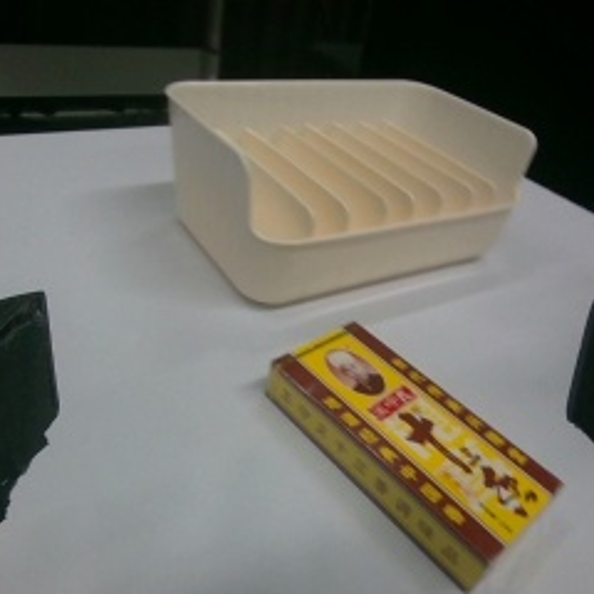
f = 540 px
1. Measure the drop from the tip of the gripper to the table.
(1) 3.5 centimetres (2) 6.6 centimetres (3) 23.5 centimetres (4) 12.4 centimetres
4
